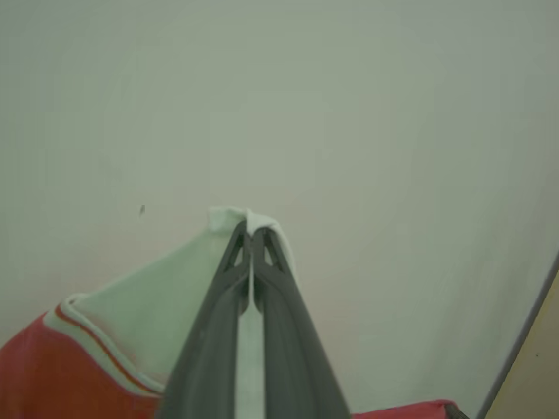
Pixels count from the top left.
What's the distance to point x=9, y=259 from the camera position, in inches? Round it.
about 7 in
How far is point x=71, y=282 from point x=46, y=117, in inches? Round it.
about 5 in
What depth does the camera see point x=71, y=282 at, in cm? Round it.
about 21 cm
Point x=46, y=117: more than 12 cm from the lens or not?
yep
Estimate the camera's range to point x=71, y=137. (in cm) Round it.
about 20 cm
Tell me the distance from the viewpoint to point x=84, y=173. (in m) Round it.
about 0.21 m
